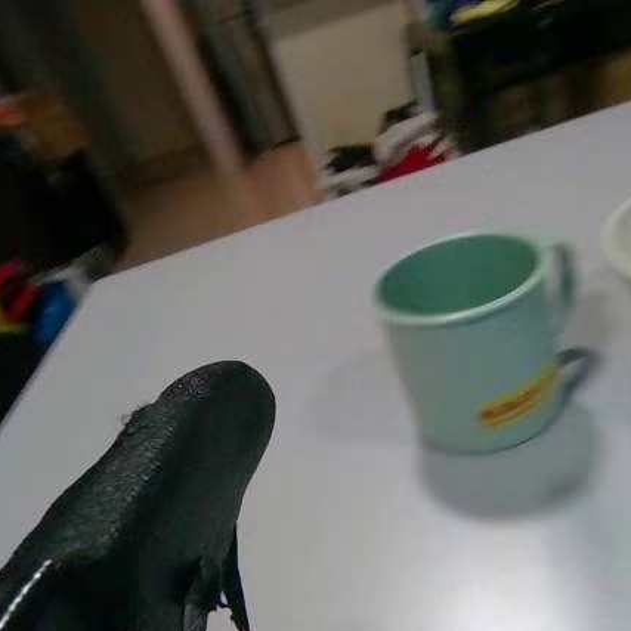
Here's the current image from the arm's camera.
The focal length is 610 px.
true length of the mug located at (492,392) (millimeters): 106
